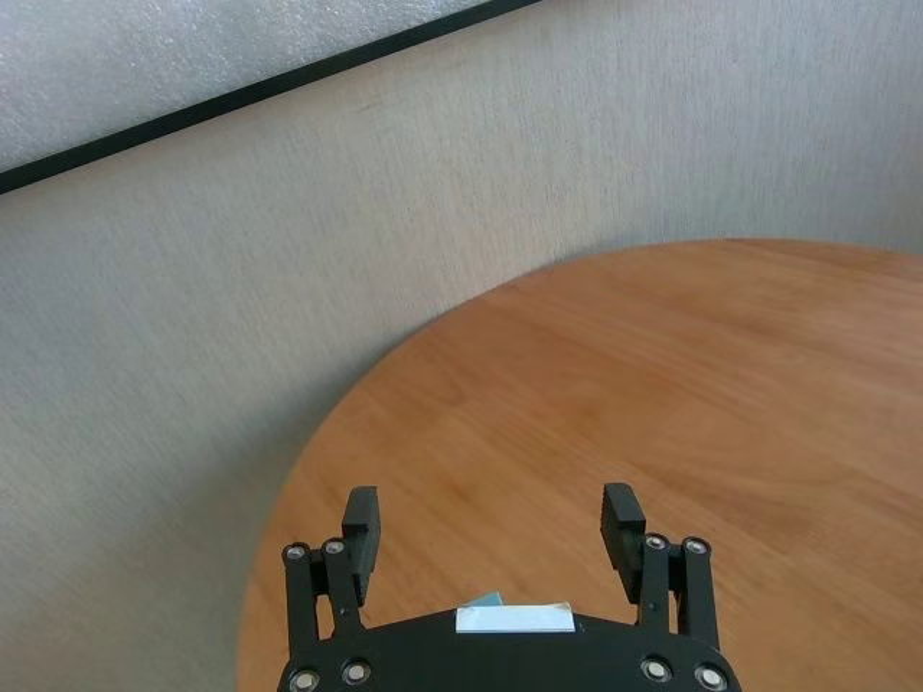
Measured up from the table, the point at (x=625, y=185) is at 4.4 cm.
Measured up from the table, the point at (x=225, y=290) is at 11.2 cm.
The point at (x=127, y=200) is 20.4 cm above the table.
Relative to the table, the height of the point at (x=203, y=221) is 17.0 cm.
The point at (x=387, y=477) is 0.0 cm above the table.
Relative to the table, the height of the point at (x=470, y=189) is 10.7 cm.
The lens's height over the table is 30.6 cm.
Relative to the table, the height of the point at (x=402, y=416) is 0.0 cm.
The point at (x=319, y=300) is 6.8 cm above the table.
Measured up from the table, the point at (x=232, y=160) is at 20.3 cm.
